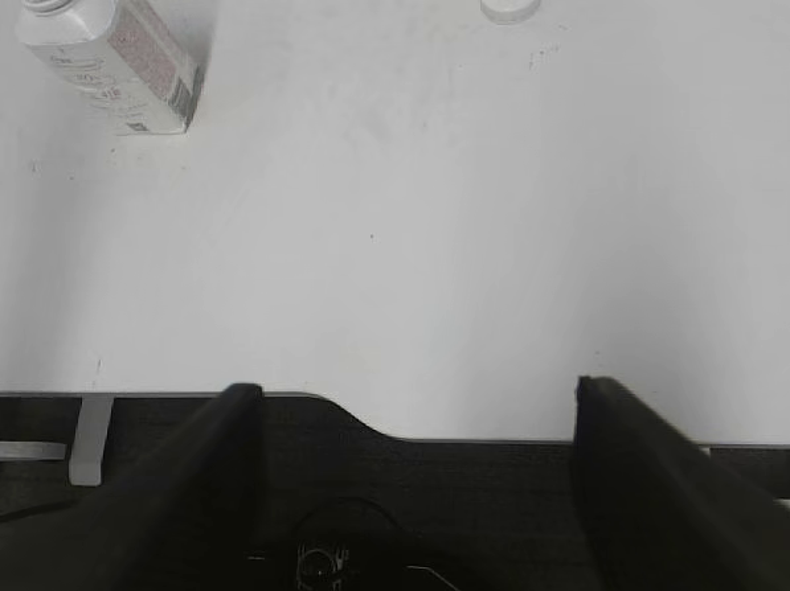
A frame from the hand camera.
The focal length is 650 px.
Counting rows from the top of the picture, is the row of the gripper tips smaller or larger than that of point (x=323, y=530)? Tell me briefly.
The row number is smaller for the gripper tips.
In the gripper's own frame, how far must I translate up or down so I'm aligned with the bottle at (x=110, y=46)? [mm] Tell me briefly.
Move 48 millimetres up.
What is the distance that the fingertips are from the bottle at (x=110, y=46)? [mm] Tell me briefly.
It measures 332 millimetres.
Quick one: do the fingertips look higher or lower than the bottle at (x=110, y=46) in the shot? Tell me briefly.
In the shot, the fingertips appear lower than the bottle at (x=110, y=46).
